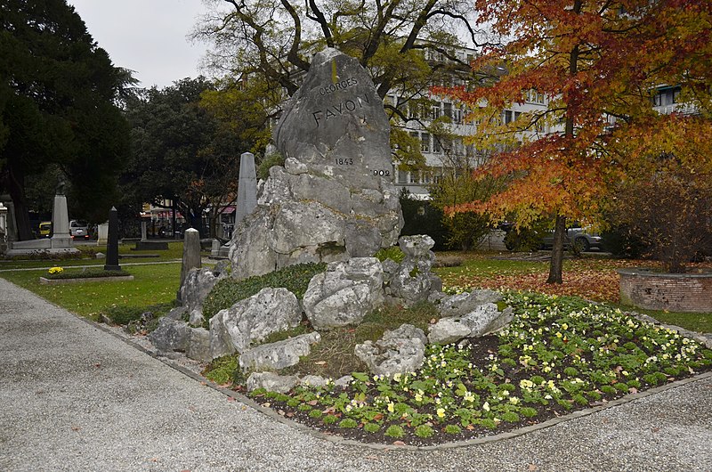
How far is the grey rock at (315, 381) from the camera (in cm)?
654.7
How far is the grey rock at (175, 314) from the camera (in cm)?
1002.7
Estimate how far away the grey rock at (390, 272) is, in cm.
895.3
